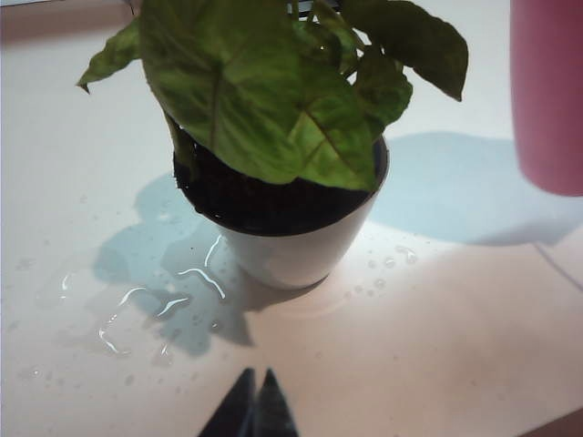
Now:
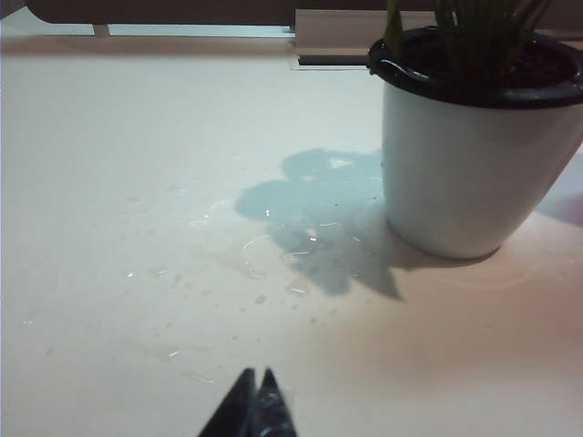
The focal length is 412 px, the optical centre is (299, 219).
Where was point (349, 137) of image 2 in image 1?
hidden
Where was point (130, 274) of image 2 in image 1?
[3, 382]
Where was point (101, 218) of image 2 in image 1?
out of view
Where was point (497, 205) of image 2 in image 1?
[312, 267]
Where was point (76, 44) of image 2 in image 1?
out of view
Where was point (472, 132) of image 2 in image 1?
[268, 244]
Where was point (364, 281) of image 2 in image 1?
[221, 334]
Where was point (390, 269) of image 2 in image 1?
[244, 314]
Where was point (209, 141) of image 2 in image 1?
[52, 185]
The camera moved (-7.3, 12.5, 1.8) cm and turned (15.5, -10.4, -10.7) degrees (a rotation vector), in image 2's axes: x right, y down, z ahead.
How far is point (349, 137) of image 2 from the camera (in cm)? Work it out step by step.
Match in image 1: hidden, so can't triangulate
Depth by eye ≈ 43.9 cm
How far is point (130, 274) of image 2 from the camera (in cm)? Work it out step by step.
Match in image 1: (3, 382)
Lens distortion: small
Corrected for the turn = (3, 382) rotated by (-15.5, 10.4, 10.7) degrees = (41, 443)
Shift in y = 443 - 274 = 169 px
Pixels from centre = 443 - 219 = 224 px
Depth = (focal length * move down - pixels from centre * move ahead) / shift = (412 * 12.5 - 224 * 1.8) / 169 = (5150 - 403.2) / 169 = 4746.8 / 169 = 28.1 cm
